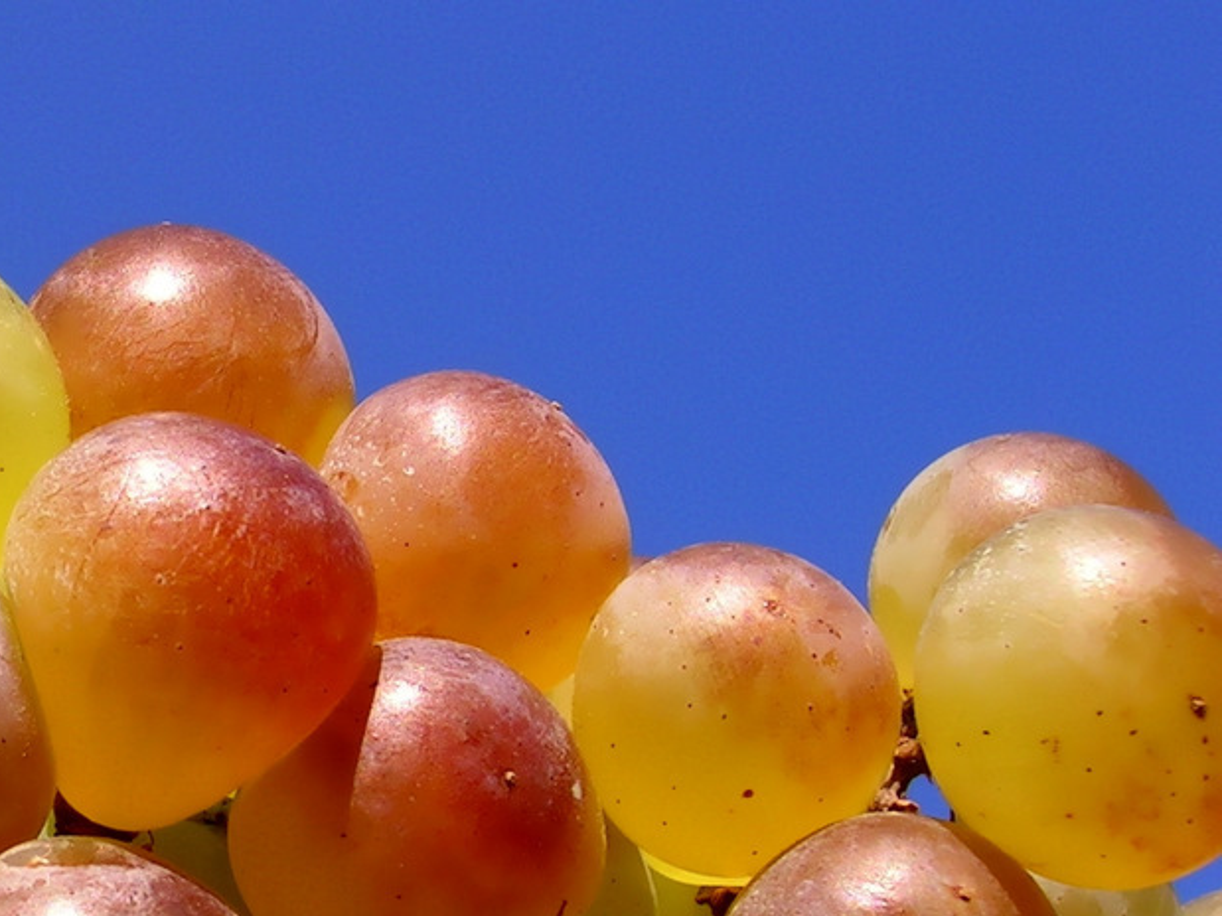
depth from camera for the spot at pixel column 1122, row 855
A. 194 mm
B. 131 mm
B.
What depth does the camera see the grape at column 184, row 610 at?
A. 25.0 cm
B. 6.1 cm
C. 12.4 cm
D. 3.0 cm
C.
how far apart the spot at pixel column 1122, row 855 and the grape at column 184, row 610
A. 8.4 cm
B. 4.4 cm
B.
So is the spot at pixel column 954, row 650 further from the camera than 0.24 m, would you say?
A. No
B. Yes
A.
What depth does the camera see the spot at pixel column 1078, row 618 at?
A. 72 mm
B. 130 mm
B.
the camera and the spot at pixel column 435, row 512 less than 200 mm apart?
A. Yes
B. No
A.
